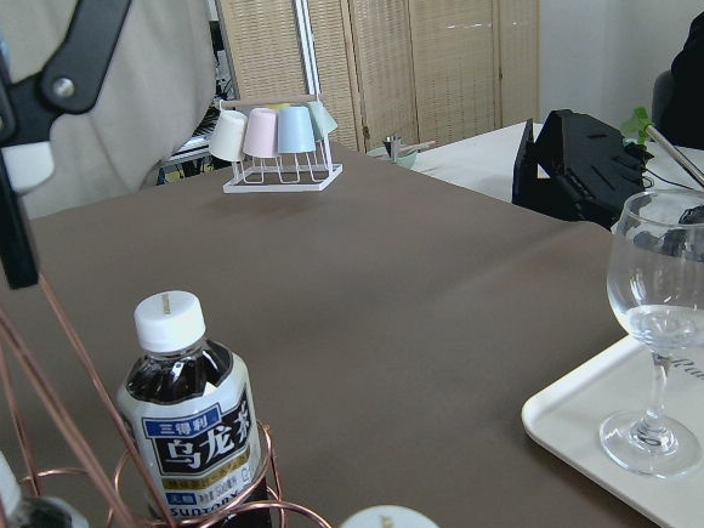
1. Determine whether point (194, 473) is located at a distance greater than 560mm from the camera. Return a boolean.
False
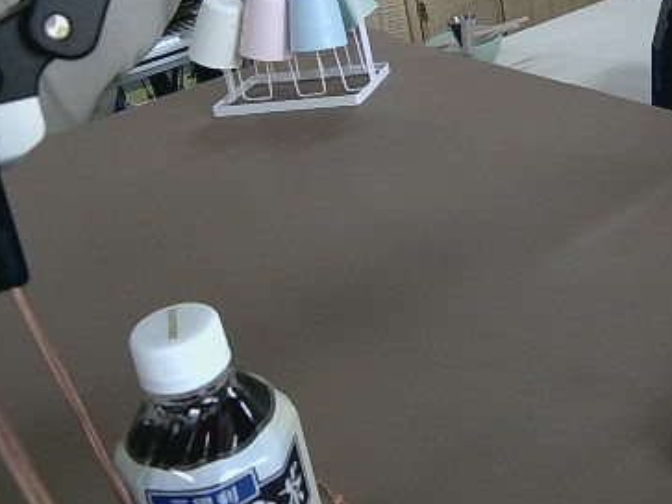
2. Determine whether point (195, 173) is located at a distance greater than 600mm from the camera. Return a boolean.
True
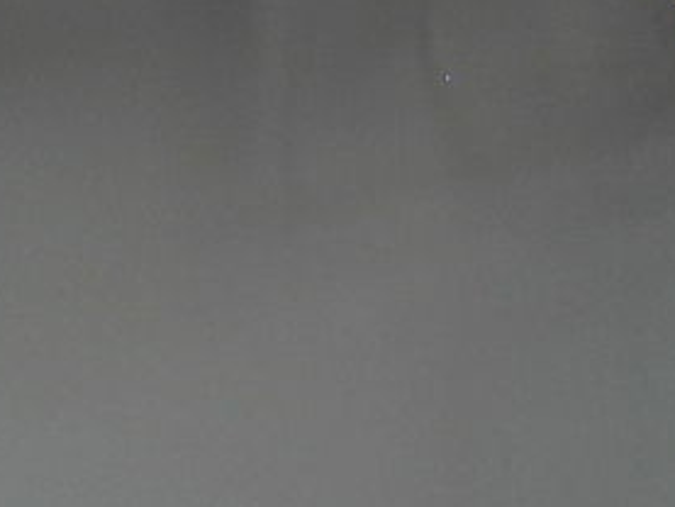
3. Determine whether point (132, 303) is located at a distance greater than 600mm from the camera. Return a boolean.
False
